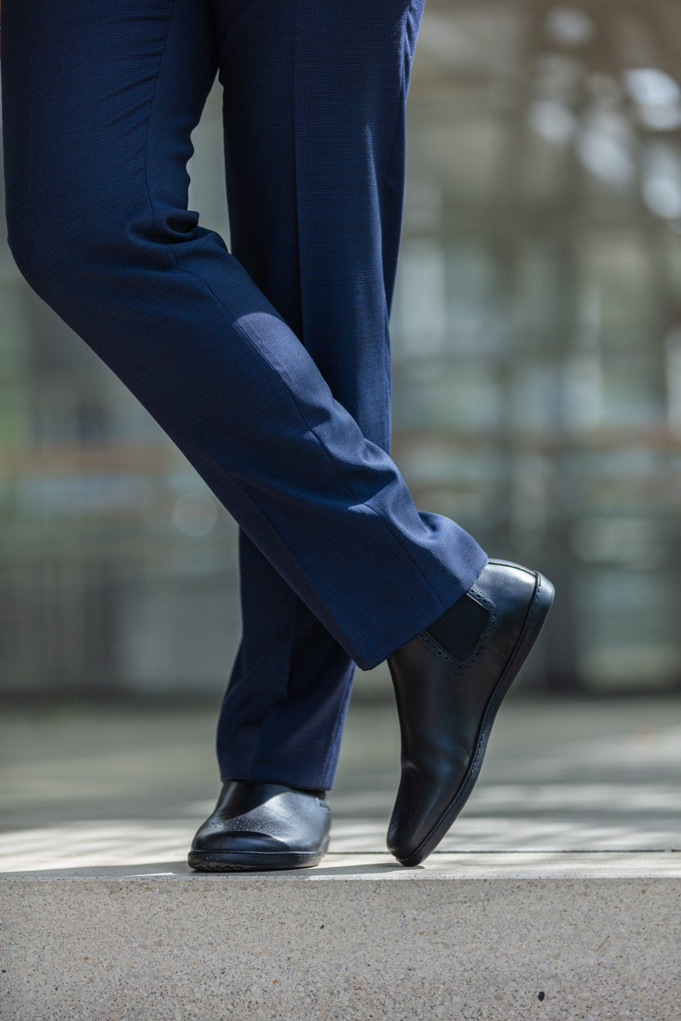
The shoe sole at 492,710 is less than 1.2m from camera, true? Return JSON.
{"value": false}
Find the distance between point 321,50 and the camera. (Unit: metres) Return JSON.
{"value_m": 1.51}
What is the distance between the camera and the black dress shoe at 457,696? (Unit: metres) Return JSON.
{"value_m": 1.48}
